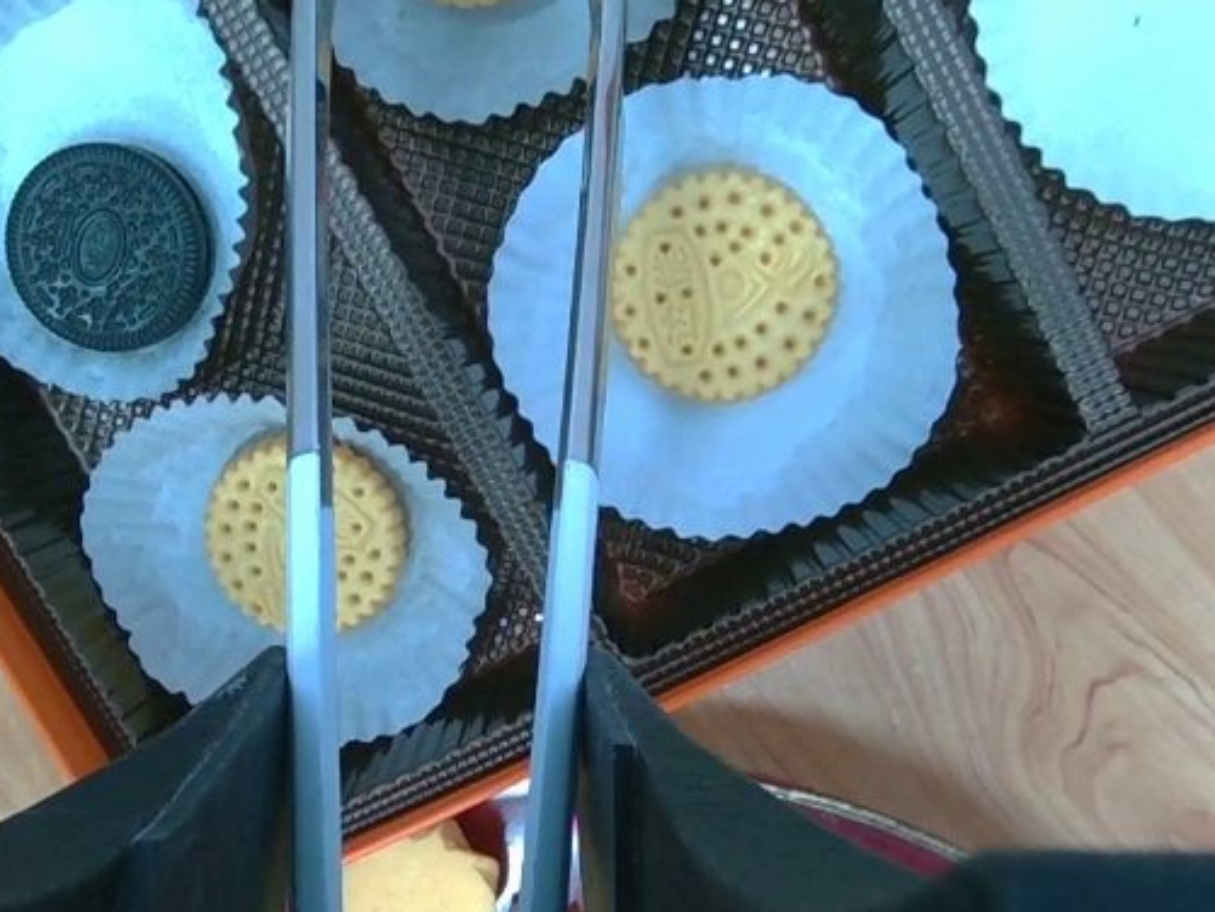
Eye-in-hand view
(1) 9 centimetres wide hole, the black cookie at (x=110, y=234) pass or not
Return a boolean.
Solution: true
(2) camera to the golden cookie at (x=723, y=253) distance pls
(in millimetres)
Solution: 217
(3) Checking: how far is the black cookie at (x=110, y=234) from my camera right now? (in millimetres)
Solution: 234
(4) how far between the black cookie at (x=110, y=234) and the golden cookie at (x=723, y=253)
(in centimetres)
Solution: 13.5
